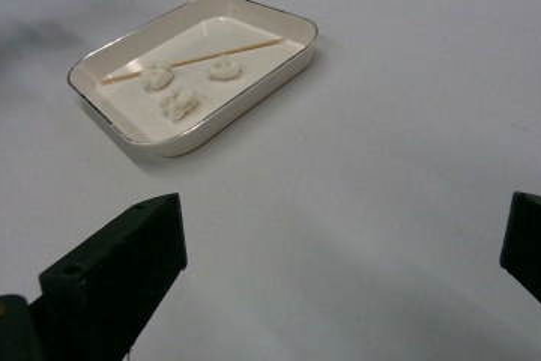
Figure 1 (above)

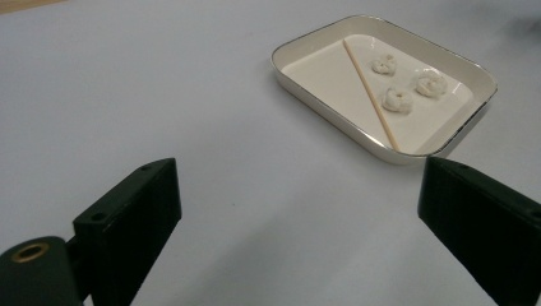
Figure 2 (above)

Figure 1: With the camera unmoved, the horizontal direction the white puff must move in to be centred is right.
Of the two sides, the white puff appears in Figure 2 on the right.
